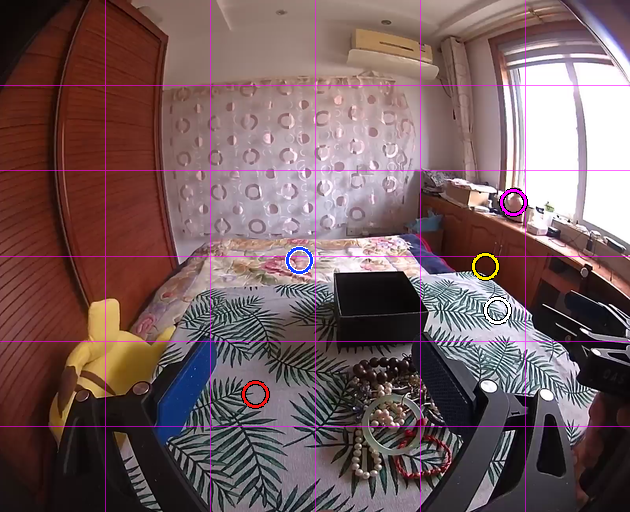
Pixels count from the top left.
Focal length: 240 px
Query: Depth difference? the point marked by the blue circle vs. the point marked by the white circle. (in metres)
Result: 0.961
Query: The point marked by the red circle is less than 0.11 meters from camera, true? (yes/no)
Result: no
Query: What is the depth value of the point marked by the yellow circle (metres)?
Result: 1.408
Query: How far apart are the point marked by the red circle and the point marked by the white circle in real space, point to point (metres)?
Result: 0.457
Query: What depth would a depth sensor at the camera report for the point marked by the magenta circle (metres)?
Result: 1.252
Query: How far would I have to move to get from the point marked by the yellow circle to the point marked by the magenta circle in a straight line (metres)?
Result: 0.539
